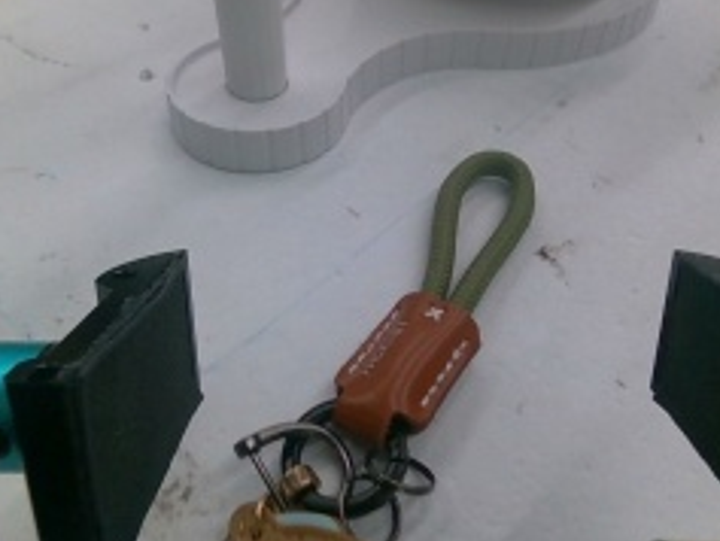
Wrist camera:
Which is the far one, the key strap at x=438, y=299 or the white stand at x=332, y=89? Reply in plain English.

the white stand

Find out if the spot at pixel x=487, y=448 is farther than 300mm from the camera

No.

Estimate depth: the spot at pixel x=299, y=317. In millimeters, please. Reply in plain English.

174mm from the camera.

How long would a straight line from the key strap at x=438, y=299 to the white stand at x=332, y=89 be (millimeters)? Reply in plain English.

The distance is about 89mm.

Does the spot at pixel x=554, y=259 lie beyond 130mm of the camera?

Yes.

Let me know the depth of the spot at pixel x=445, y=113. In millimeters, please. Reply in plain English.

Depth: 233mm.

